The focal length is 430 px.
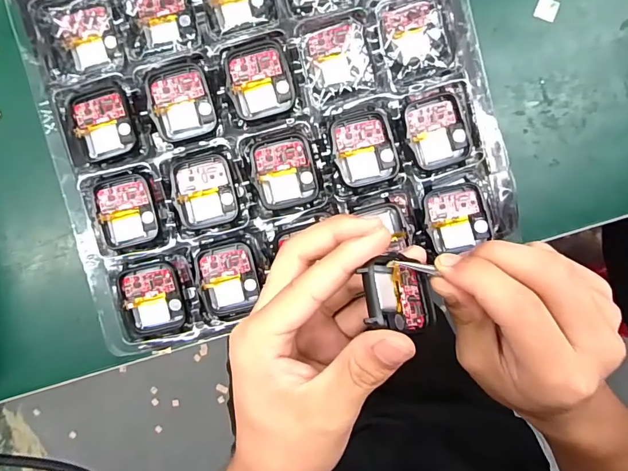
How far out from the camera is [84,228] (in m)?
0.26

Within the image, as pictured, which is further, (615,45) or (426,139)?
(615,45)

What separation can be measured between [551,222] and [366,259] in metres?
0.22

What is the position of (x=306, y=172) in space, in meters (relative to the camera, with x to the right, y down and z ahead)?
(-0.005, -0.039, 0.263)

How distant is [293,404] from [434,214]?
14.0 centimetres

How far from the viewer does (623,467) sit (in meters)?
0.29

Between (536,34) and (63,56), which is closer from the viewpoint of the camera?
(63,56)

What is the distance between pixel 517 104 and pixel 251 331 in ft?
0.88

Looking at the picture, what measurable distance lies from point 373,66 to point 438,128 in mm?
55

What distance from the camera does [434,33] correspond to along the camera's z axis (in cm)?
26.4

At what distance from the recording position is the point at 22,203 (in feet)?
1.12

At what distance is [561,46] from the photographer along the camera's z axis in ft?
1.07

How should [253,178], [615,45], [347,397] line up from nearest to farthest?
[347,397] < [253,178] < [615,45]

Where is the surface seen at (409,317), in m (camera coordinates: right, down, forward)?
(0.045, 0.039, 0.204)

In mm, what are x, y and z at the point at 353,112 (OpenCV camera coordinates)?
(24, -75, 260)

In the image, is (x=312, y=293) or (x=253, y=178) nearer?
(x=312, y=293)

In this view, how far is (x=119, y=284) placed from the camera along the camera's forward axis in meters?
0.26

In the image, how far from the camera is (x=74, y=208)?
0.860 ft

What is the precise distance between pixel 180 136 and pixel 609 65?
32.4cm

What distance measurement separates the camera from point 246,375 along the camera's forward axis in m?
0.20

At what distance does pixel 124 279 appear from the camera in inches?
10.34

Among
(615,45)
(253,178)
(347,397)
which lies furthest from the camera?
(615,45)

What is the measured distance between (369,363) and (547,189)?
0.777 feet
